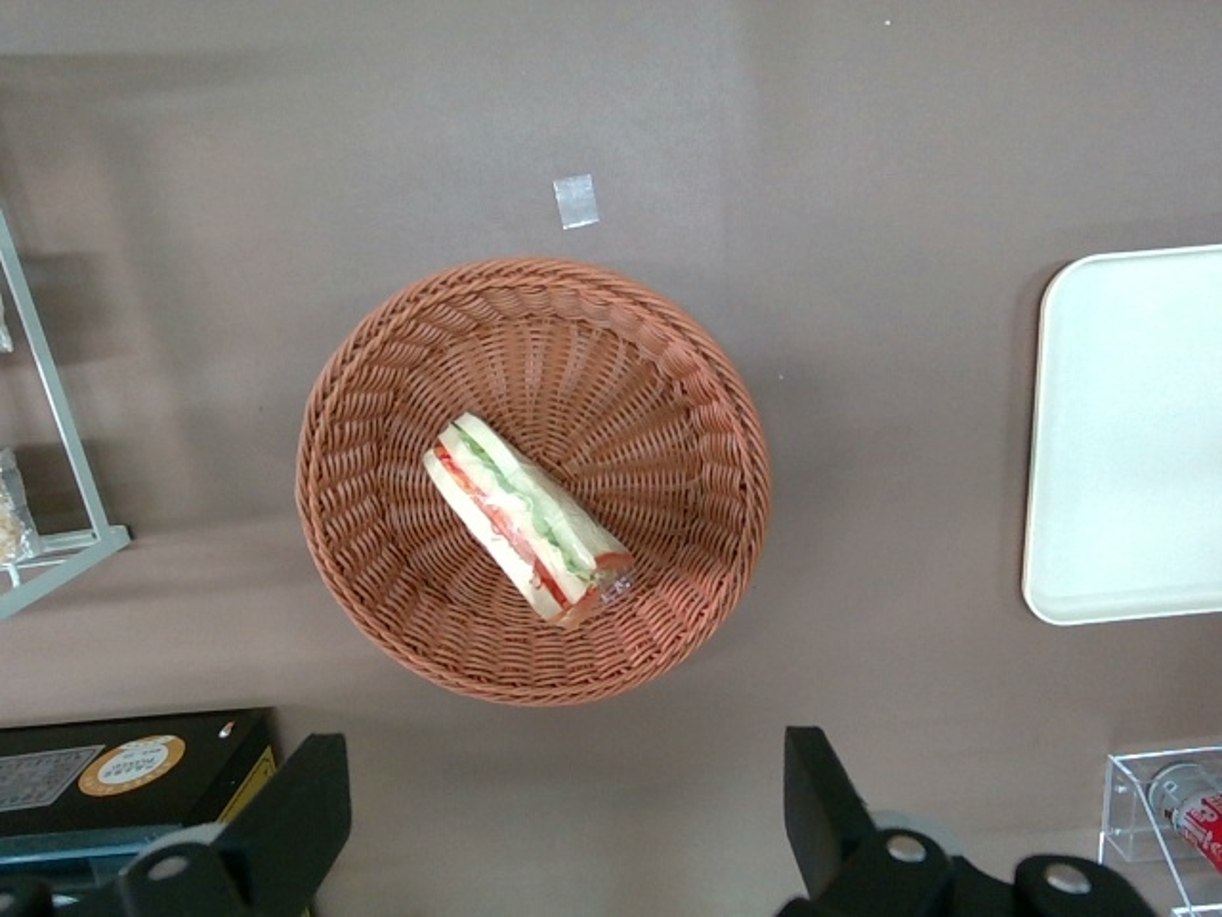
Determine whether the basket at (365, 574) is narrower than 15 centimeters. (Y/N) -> N.
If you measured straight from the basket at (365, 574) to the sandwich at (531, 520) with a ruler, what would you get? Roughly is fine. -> About 14 centimeters.
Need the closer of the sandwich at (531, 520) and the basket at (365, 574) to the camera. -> The sandwich.
